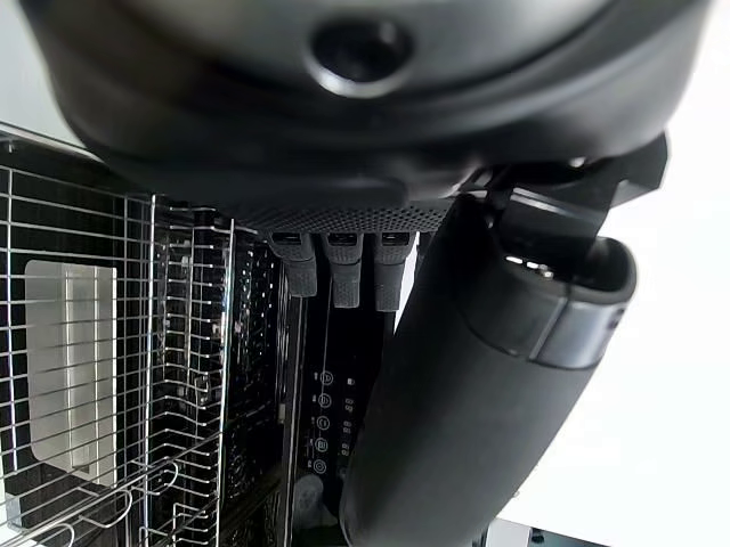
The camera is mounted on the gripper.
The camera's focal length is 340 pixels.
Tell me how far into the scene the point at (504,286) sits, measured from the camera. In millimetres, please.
62 millimetres.
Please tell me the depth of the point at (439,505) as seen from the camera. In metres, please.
0.089 metres.
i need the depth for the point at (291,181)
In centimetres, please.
6.4 centimetres.
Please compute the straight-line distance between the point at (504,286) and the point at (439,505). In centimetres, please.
6.3 centimetres.
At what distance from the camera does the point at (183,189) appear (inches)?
2.7 inches.
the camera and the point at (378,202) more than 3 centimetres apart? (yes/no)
Yes.
